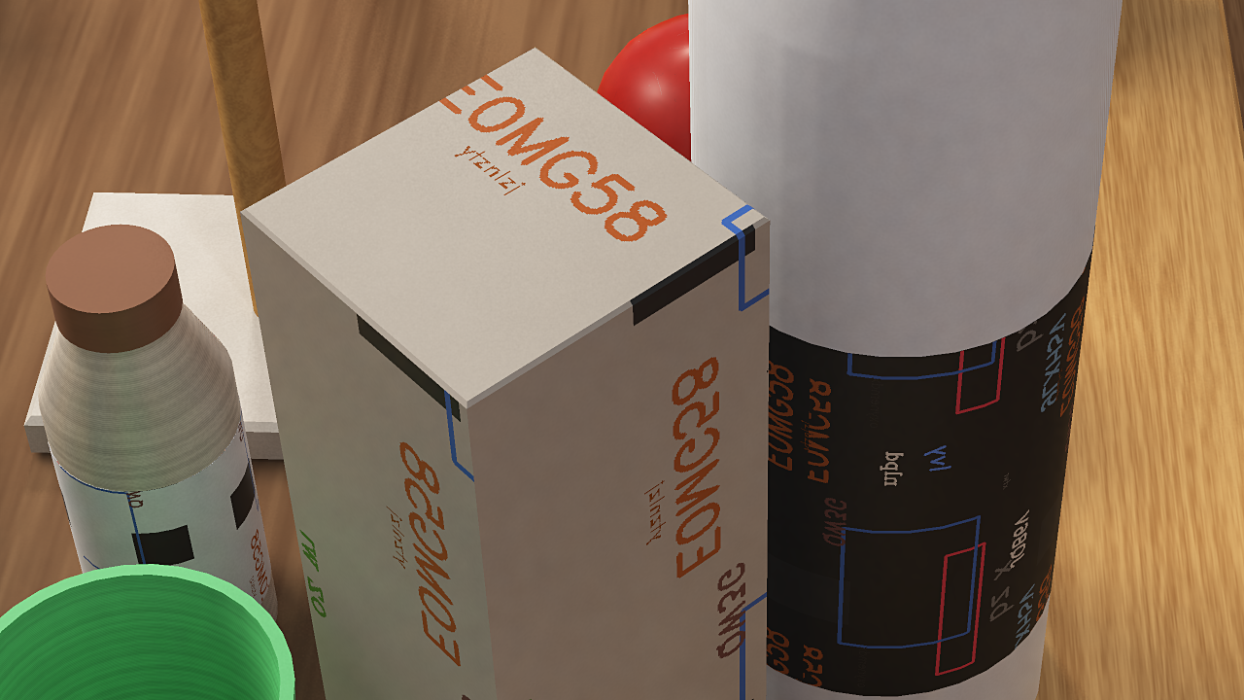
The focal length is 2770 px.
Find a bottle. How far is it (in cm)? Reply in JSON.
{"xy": [147, 418], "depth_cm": 65.2}
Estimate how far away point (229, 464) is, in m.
0.676
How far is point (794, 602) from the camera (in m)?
0.642
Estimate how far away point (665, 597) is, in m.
0.568
